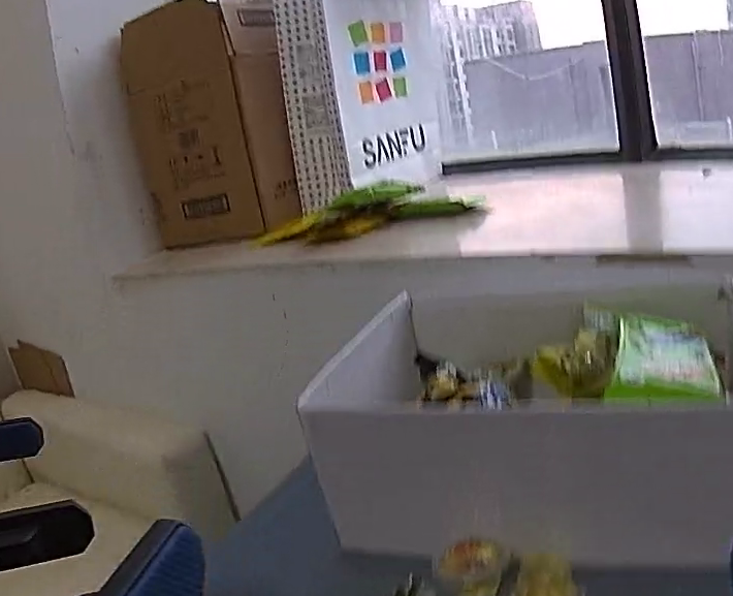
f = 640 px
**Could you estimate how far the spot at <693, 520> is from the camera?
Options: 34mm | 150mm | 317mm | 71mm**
317mm

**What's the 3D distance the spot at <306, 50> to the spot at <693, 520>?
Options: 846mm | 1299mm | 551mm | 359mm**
846mm

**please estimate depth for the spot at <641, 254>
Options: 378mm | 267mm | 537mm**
537mm

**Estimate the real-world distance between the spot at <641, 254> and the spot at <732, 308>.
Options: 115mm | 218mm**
115mm

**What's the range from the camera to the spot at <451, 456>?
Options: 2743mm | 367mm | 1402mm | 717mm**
367mm

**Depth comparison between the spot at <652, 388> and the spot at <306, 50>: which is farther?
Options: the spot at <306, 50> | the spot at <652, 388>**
the spot at <306, 50>

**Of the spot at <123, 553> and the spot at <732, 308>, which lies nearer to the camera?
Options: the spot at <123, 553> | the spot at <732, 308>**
the spot at <732, 308>

